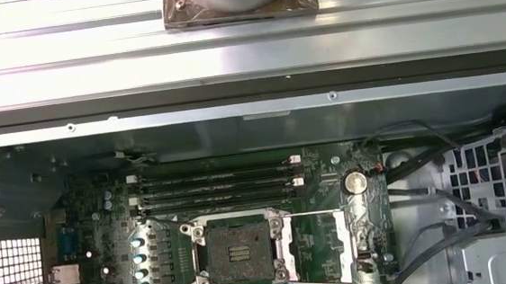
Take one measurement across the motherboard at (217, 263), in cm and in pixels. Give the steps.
Physical span ≈ 30.4 cm
Opposite edges: (49, 273), (394, 253)
Apparent span = √((394 - 49)² + (273 - 253)²) = 346 px
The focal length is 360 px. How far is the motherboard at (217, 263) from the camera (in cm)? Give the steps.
Depth = focal length · physical span / apparent span = 360 · 30.4 / 346 = 31.6 cm
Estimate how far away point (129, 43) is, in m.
0.370
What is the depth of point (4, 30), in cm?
37.0
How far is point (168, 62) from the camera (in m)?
0.367
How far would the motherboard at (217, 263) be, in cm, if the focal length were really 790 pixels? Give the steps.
Depth = focal length · physical span / apparent span = 790 · 30.4 / 346 = 69.4 cm
